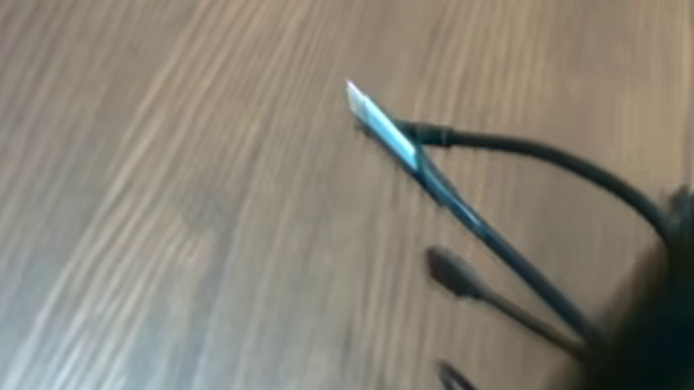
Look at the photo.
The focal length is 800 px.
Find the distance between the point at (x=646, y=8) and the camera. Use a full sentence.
Looking through the camera, the point at (x=646, y=8) is about 66.3 cm away.

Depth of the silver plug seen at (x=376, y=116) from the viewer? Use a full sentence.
Seen from the camera, the silver plug seen at (x=376, y=116) lies at a depth of 56.5 cm.

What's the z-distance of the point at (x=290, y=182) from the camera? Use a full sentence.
Along the camera's viewing axis, the point at (x=290, y=182) is 53.2 cm out.

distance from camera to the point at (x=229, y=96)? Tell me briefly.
The point at (x=229, y=96) is at a depth of 55.4 cm.

